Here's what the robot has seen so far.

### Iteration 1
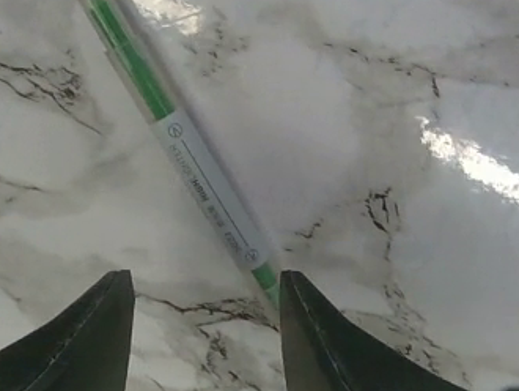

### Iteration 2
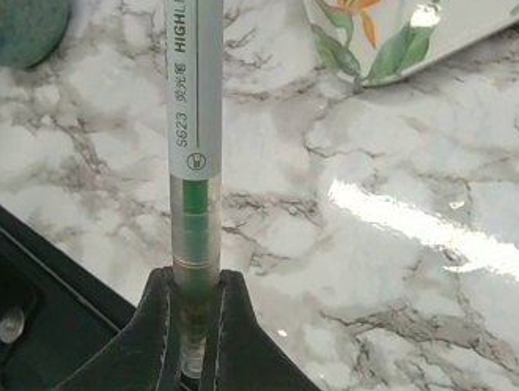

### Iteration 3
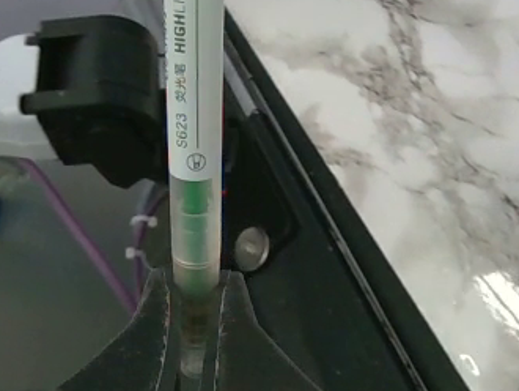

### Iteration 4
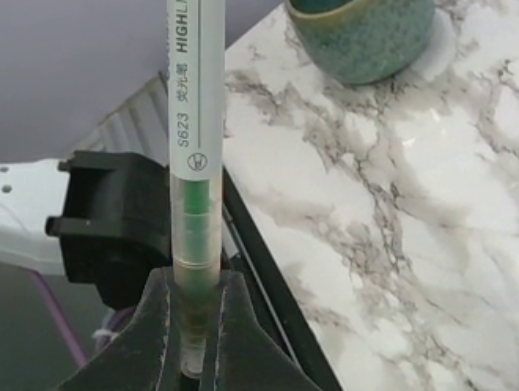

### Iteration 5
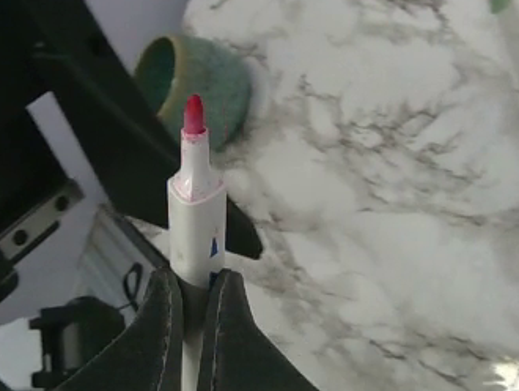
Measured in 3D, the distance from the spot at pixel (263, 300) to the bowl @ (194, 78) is 7.8 inches.
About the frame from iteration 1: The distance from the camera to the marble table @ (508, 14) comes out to 5.5 inches.
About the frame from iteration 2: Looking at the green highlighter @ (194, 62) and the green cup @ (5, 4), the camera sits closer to the green highlighter.
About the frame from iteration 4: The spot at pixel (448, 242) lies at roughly 15.8 inches from the camera.
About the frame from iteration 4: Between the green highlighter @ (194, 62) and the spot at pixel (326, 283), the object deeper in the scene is the spot at pixel (326, 283).
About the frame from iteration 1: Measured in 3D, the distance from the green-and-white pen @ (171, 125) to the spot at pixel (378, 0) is 2.4 inches.
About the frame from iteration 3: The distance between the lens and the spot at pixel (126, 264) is 20.1 inches.
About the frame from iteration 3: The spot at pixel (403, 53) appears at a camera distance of 14.4 inches.
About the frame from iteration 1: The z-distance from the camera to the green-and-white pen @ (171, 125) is 6.4 inches.
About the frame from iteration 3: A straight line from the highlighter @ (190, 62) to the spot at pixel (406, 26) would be 11.5 inches long.
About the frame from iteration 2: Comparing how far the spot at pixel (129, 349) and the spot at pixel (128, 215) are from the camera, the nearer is the spot at pixel (129, 349).
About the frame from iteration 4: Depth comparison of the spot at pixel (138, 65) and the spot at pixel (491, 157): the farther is the spot at pixel (138, 65).
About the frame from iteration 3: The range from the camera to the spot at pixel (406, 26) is 14.6 inches.
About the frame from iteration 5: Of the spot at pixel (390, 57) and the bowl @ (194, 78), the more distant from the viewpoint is the bowl @ (194, 78).
